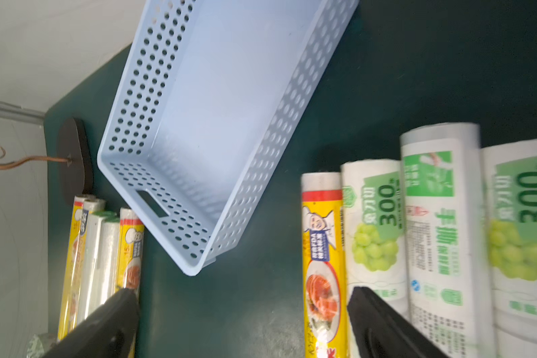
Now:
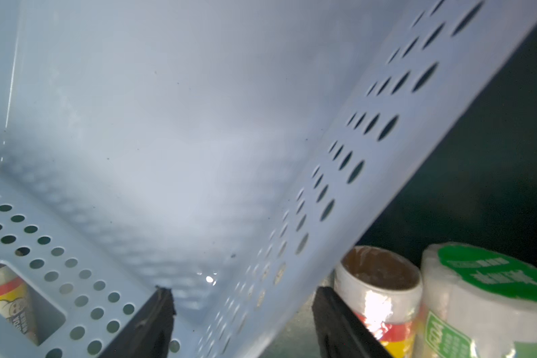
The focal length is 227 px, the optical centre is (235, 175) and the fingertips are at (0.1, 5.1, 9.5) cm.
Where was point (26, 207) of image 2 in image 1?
[156, 175]
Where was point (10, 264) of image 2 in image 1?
[150, 192]
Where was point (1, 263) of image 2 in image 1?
[146, 190]
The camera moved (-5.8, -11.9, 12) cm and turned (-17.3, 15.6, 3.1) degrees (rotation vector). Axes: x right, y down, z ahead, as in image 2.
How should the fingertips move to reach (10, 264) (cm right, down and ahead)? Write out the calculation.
In image 1: (150, 192)
Lens distortion: small
Without the rotation = (150, 192) rotated by (17.3, -15.6, -3.1) degrees = (65, 127)
Shift in y = 127 − 264 = -137 px
Pixels from centre = 127 − 175 = -48 px
Depth = (focal length × move down − pixels from centre × move ahead) ÷ shift = (227 × (-11.9) − (-48) × 12) ÷ (-137) = (-2701.3 − (-576)) ÷ (-137) = -2125.3 ÷ (-137) = 15.5 cm
Right of the camera ≈ -15.4 cm
Down from the camera ≈ 5.6 cm
Offset = (right, down, depth) − fingertips = (-15.4, 5.6, 15.5) − (0.1, 5.1, 9.5) = (-15.5, 0.5, 6.0) cm
Would closing now pinch that exact spot? no
